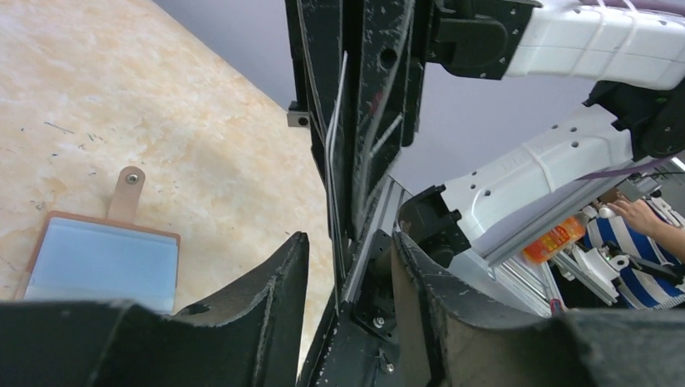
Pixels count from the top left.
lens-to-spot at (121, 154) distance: 15.0 inches.
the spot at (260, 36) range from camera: 28.1 inches.
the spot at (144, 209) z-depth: 13.9 inches.
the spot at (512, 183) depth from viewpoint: 15.5 inches.
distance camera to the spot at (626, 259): 47.4 inches.
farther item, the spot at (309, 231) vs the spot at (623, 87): The spot at (309, 231).
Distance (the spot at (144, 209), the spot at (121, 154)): 2.9 inches.
